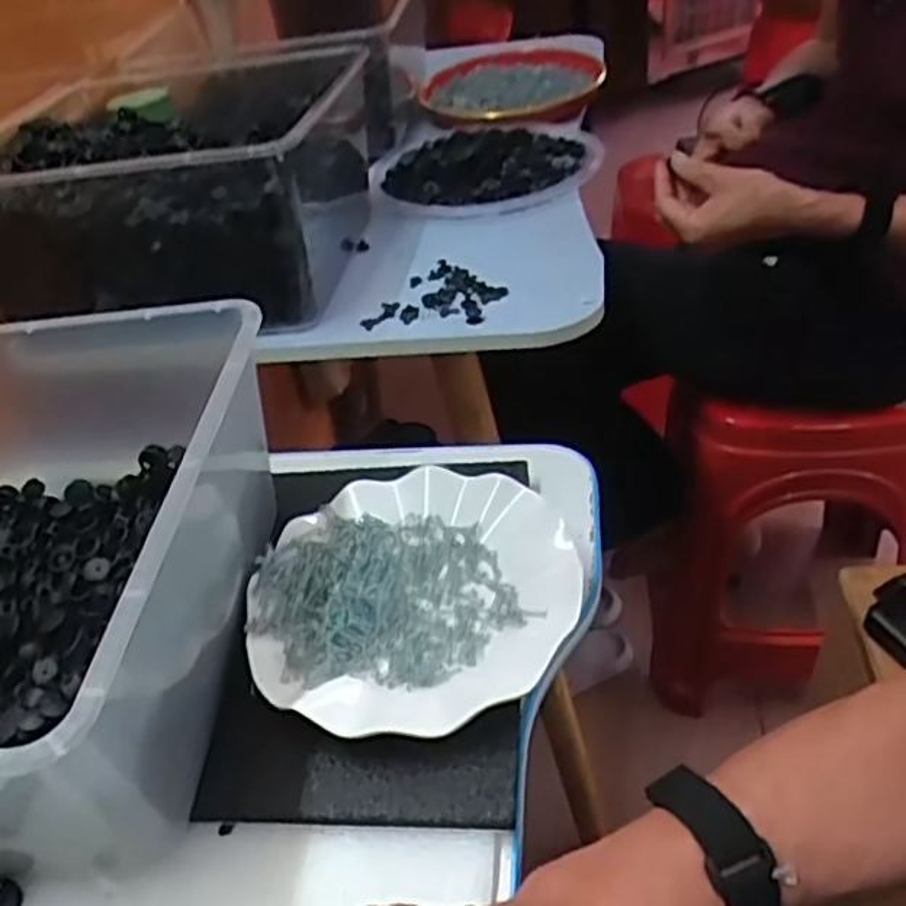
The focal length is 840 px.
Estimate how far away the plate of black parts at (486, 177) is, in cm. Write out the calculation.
Edges: (369, 178), (602, 162)
Real size ≈ 23.2 cm
Size in pixels = √((602 − 369)² + (178 − 162)²) = 234 px
Depth = focal length × real size / size in pixels = 840 × 23.2 / 234 = 83.3 cm
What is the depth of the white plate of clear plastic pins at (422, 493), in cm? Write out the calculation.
Edges: (248, 630), (572, 630)
Real size ≈ 18.4 cm
Size in pixels = 572 − 248 = 324 px
Depth = focal length × real size / size in pixels = 840 × 18.4 / 324 = 47.7 cm
